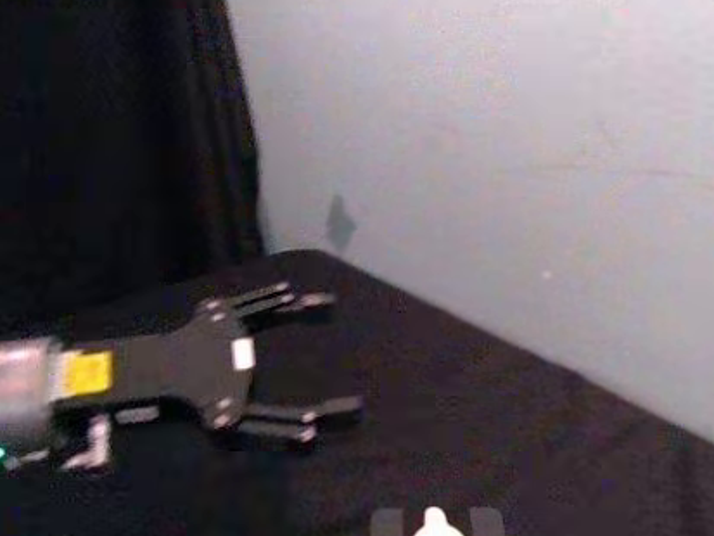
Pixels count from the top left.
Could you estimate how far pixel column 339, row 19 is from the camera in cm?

70.1 cm

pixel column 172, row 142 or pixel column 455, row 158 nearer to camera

pixel column 455, row 158

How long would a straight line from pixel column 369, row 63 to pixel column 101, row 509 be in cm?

46.2 cm

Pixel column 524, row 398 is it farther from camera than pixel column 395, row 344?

no

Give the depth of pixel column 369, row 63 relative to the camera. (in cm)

67.9 cm

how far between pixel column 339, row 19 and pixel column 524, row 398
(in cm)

42.1 cm

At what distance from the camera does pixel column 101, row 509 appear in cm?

46.0 cm

